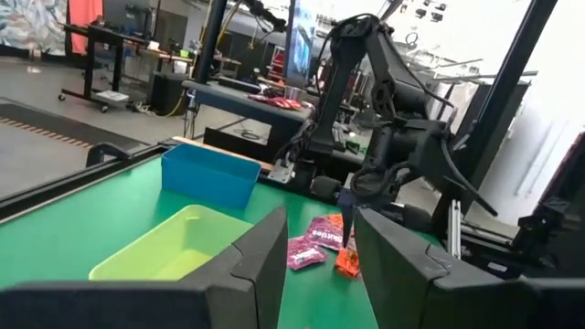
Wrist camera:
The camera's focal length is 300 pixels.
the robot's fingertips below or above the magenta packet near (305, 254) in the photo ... above
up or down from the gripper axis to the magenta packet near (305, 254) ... down
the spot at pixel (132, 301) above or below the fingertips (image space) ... below
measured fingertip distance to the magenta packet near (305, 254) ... 401 mm
